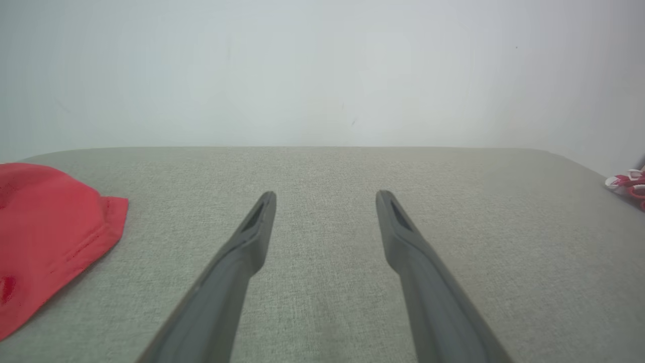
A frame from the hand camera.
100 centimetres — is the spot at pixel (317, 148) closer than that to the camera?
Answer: yes
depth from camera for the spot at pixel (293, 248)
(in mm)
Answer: 215 millimetres, roughly.
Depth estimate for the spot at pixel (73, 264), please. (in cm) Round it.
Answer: Approximately 17 centimetres.
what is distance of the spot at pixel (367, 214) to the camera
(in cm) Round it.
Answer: About 26 centimetres from the camera.
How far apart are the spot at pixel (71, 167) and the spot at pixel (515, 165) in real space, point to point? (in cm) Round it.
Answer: Roughly 69 centimetres in a straight line.
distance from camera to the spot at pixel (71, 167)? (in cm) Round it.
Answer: Around 31 centimetres.
